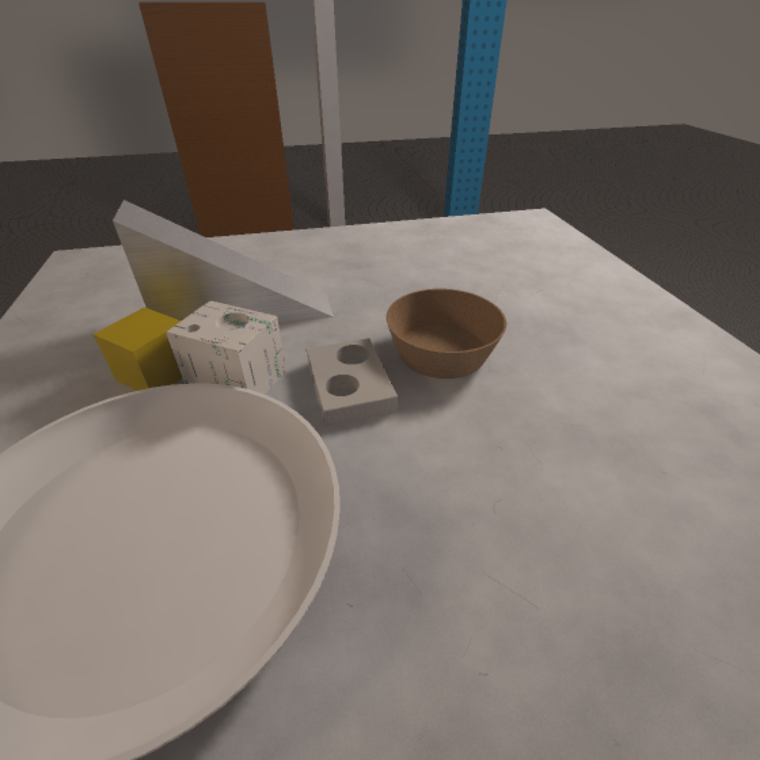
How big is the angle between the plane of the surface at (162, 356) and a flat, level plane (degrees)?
90
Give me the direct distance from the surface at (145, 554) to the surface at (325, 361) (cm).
17.8
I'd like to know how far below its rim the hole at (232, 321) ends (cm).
0.6
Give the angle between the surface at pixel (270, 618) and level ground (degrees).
26
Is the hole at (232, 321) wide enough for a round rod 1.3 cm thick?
Yes
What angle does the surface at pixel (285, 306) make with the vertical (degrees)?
1
